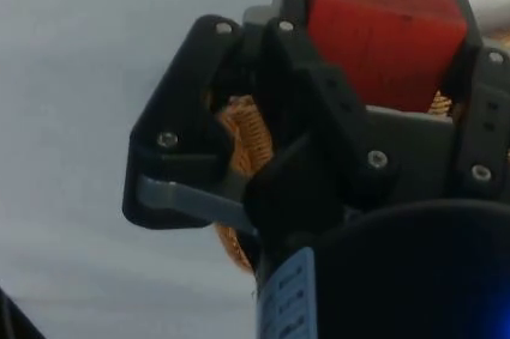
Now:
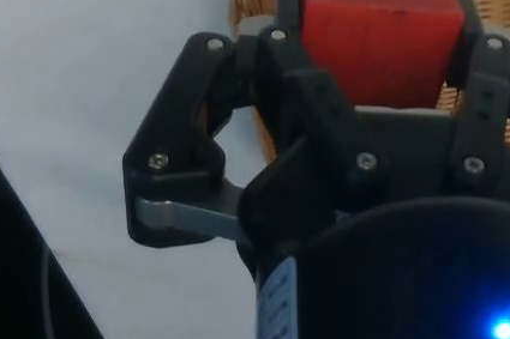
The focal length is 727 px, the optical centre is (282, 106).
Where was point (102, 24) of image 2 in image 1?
[62, 140]
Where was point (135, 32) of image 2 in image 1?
[94, 144]
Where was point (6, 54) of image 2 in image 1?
out of view
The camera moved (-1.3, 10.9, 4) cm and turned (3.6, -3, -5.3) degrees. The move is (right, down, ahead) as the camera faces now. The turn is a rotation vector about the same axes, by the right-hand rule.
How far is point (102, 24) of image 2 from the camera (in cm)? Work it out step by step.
Same point in image 1: (62, 140)
Lens distortion: small
With the camera's turn undone = (62, 140) rotated by (-3.6, 3, 5.3) degrees = (98, 167)
Parallax in y = 167 - 24 = 143 px
Pixels from centre = 167 - 106 = 61 px
Depth = (focal length × move down - pixels from centre × move ahead) / parallax = (727 × 10.9 - 61 × 4) / 143 = (7924.3 - 244) / 143 = 7680.3 / 143 = 53.7 cm
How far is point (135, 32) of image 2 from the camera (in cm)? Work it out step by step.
Same point in image 1: (94, 144)
Lens distortion: small
With the camera's turn undone = (94, 144) rotated by (-3.6, 3, 5.3) degrees = (129, 174)
Parallax in y = 174 - 32 = 142 px
Pixels from centre = 174 - 106 = 68 px
Depth = (focal length × move down - pixels from centre × move ahead) / parallax = (727 × 10.9 - 68 × 4) / 142 = (7924.3 - 272) / 142 = 7652.3 / 142 = 53.9 cm
